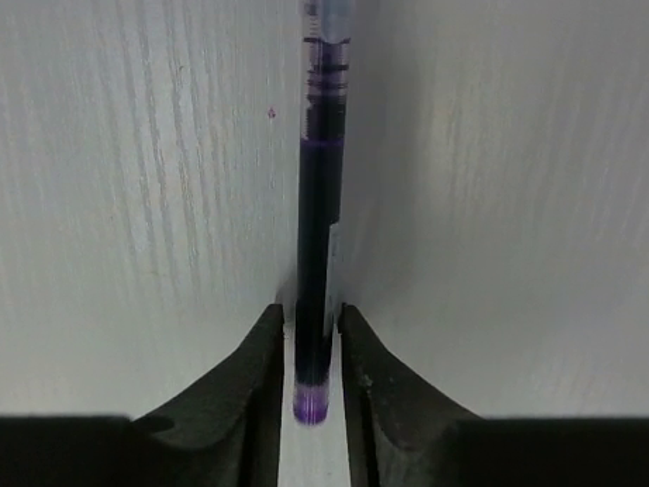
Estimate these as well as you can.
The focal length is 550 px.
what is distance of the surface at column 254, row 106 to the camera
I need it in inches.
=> 5.0 in.
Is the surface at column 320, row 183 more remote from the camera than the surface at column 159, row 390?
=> Nope.
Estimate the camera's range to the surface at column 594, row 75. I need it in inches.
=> 4.8 in.
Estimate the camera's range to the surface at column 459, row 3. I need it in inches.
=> 4.6 in.
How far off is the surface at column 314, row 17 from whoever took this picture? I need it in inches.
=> 4.5 in.
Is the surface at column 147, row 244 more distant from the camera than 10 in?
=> Nope.
